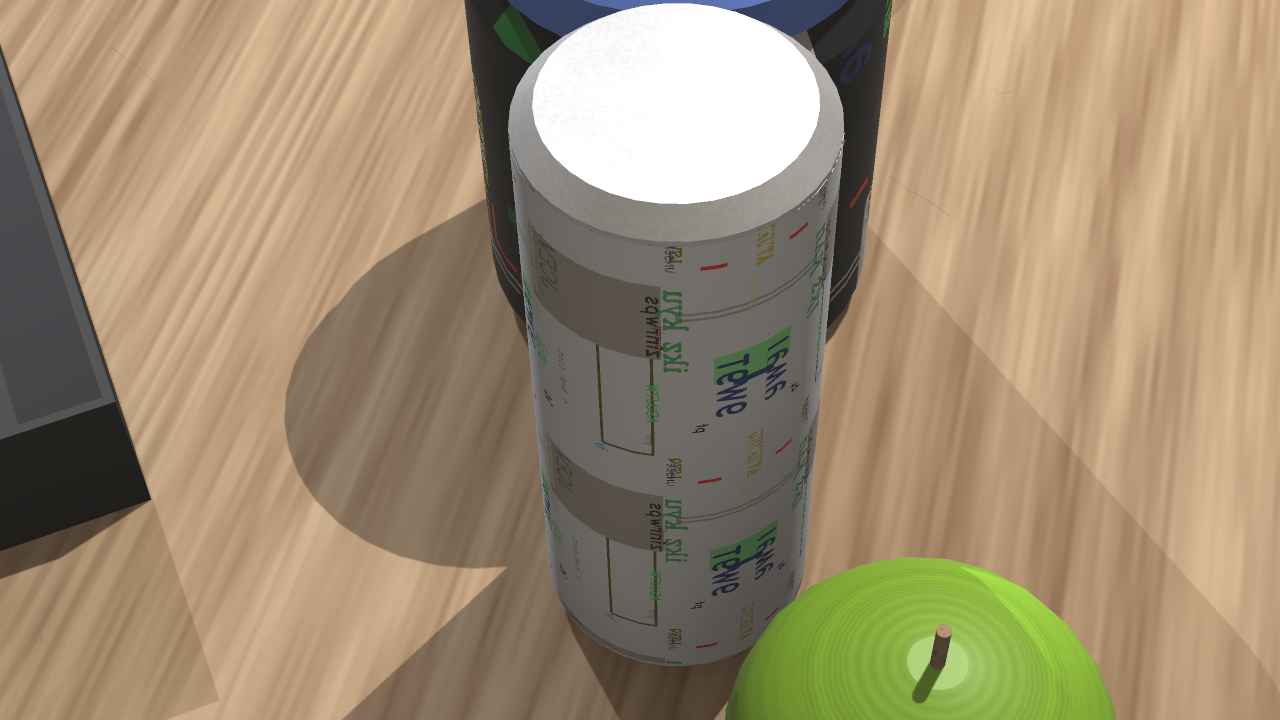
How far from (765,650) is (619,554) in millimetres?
38

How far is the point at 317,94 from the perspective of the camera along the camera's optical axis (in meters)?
0.502

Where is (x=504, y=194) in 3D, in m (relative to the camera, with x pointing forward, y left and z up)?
(0.417, 0.029, 0.035)

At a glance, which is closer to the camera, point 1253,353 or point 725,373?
point 725,373

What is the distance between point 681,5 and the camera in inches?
12.61

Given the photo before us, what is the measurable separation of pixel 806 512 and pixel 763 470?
3.7 centimetres

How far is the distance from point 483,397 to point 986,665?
15.5cm

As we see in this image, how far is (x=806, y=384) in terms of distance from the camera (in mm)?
340

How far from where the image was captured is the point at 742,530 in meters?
0.358

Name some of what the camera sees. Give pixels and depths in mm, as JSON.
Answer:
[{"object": "can", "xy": [676, 318], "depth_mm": 307}]

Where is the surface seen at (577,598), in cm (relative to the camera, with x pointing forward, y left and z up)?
(38.8, 1.2, -4.7)

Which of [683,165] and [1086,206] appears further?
[1086,206]

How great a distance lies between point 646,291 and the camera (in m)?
0.303

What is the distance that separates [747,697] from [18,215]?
0.235 metres

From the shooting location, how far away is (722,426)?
331 mm

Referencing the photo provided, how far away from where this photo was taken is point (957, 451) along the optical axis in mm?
428

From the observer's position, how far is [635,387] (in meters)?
0.322

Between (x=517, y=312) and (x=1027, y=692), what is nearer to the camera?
(x=1027, y=692)
